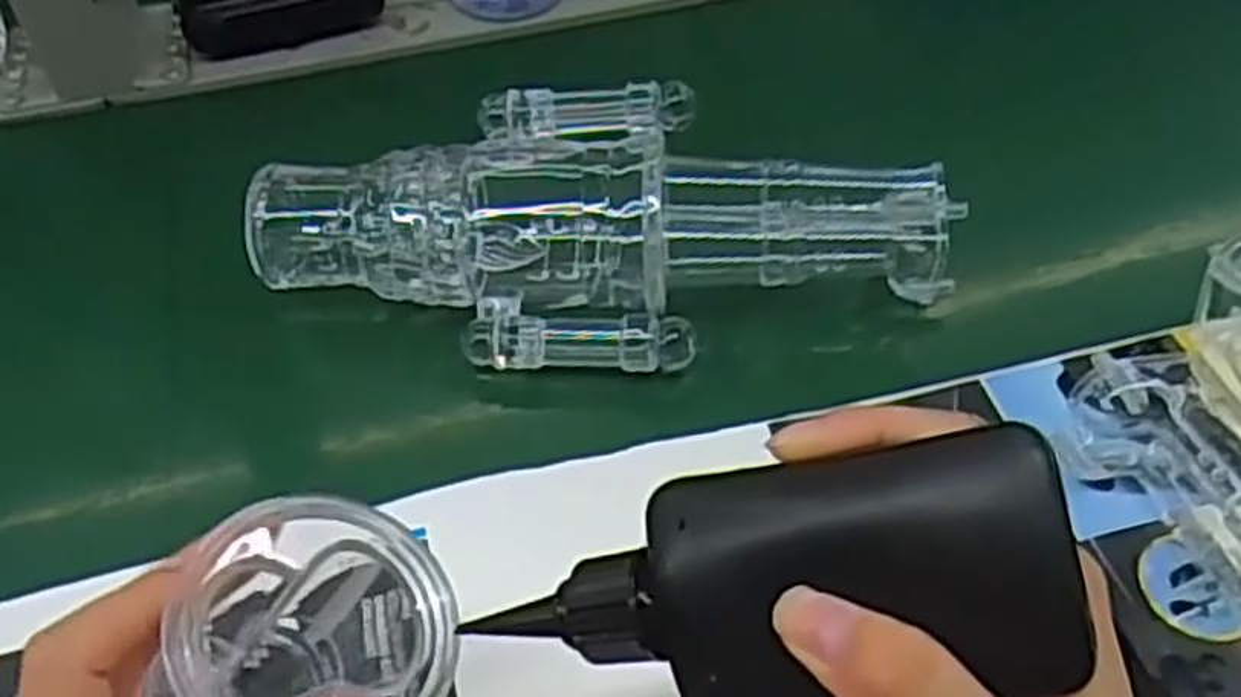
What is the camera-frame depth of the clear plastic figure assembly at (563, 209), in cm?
48.3
